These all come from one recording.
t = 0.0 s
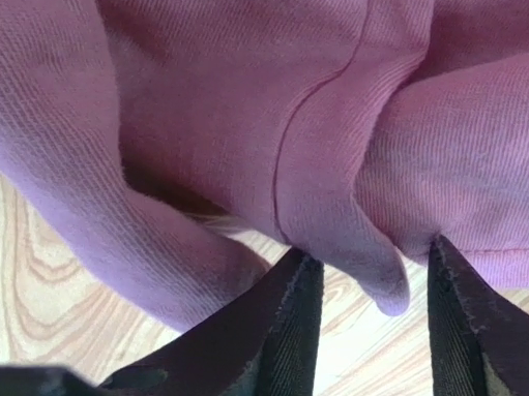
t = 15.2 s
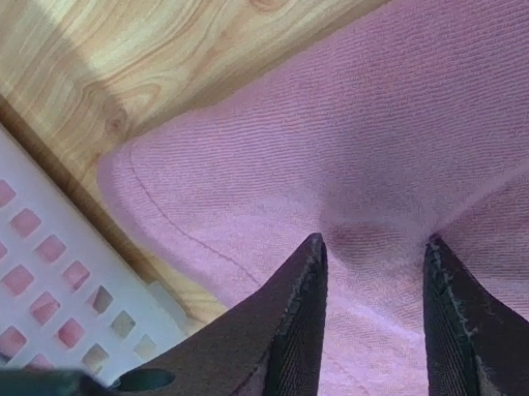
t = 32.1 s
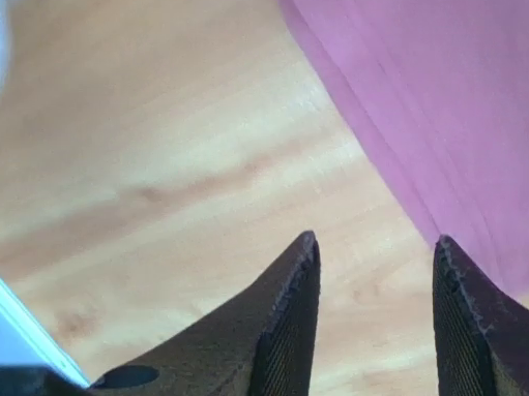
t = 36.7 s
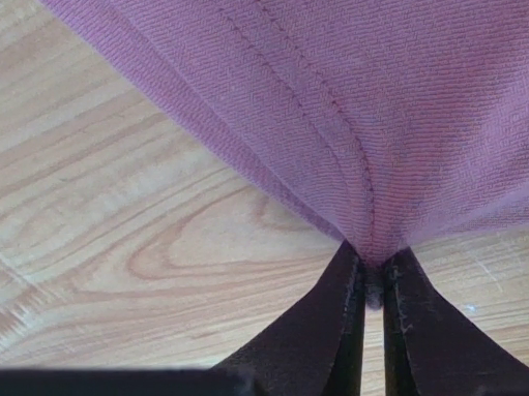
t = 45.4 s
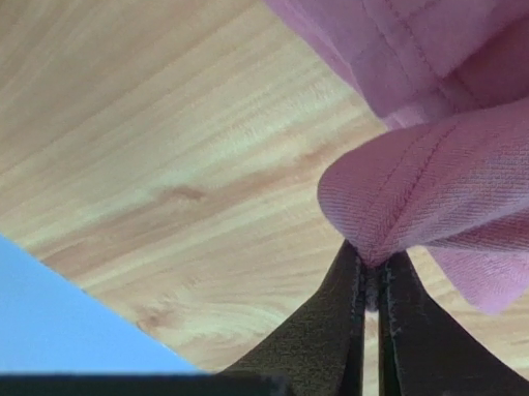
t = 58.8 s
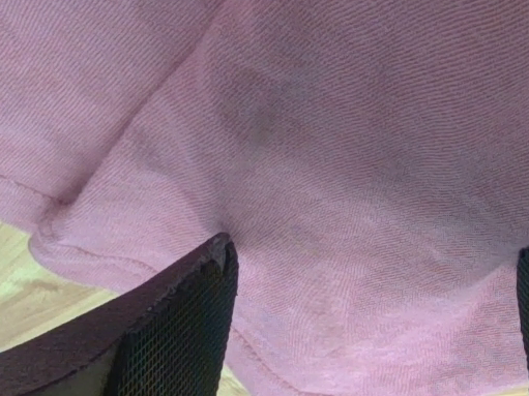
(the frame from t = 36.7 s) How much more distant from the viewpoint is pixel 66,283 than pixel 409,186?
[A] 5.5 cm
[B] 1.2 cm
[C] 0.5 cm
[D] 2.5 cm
A
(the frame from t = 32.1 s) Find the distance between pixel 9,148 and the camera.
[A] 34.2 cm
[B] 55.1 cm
A
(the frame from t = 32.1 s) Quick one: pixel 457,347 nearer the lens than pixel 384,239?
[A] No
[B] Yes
B
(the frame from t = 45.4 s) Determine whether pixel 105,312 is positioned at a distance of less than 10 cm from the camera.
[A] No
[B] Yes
A
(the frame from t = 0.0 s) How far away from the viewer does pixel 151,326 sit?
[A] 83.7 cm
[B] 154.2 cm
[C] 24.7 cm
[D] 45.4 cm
C
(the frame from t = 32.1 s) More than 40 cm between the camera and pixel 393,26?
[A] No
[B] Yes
A
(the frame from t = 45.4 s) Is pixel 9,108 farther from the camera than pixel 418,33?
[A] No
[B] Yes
B
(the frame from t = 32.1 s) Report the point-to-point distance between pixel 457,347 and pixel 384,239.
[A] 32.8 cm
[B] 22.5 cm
B
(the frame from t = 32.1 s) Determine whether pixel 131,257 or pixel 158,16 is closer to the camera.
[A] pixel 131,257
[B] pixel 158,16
B
